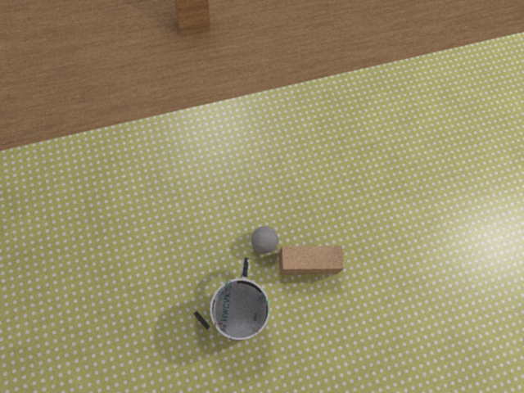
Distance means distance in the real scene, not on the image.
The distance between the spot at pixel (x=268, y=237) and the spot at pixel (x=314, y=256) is 3.0 inches.
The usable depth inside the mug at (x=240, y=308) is 2.7 inches.
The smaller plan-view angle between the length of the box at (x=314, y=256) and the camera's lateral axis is 1°.
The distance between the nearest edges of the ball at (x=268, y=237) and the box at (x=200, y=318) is 5.0 inches.
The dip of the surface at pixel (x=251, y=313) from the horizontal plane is 0°.
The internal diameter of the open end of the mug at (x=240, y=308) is 3.0 inches.
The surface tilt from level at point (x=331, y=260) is 0°.
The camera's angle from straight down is 21°.
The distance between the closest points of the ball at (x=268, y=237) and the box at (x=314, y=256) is 0.3 inches.
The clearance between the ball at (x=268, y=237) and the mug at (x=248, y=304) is 1.0 inches.
